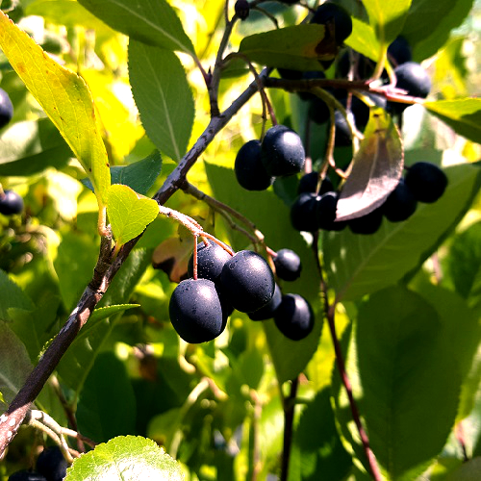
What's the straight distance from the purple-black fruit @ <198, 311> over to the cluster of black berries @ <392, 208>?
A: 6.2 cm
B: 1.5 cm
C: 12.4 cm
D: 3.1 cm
A: 6.2 cm
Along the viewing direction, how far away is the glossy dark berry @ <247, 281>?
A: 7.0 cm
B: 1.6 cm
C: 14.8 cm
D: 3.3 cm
C: 14.8 cm
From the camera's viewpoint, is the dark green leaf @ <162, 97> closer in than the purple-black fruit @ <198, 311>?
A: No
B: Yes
A: No
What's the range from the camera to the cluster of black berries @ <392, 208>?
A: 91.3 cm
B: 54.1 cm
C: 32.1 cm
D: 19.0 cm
D: 19.0 cm
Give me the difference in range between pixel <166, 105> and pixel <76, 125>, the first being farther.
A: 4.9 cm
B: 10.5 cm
A: 4.9 cm
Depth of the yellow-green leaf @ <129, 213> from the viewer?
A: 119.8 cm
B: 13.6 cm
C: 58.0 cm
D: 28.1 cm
B: 13.6 cm
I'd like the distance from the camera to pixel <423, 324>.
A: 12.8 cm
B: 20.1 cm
B: 20.1 cm
